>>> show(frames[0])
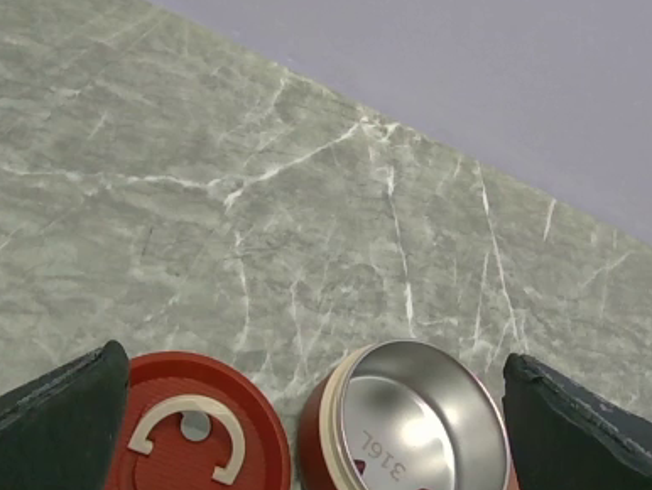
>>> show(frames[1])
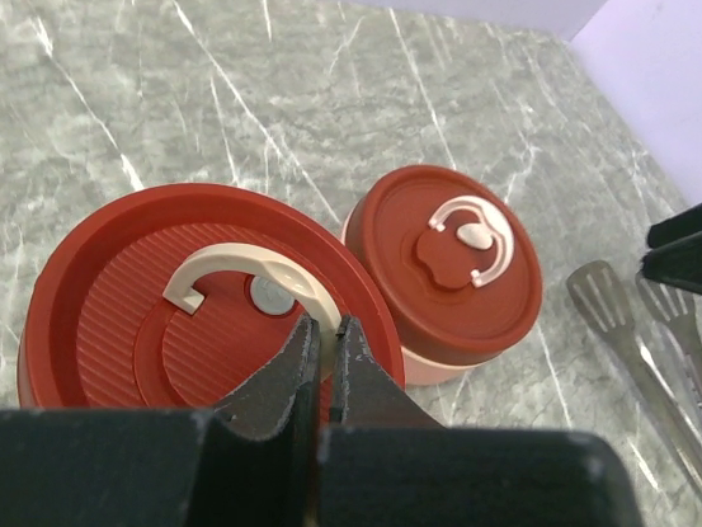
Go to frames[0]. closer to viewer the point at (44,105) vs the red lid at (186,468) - the red lid at (186,468)
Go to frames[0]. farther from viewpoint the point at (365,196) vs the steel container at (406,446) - the point at (365,196)
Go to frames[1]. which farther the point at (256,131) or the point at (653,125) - the point at (653,125)
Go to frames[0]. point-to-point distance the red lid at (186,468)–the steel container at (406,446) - 13.8 cm
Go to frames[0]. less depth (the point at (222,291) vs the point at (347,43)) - the point at (222,291)
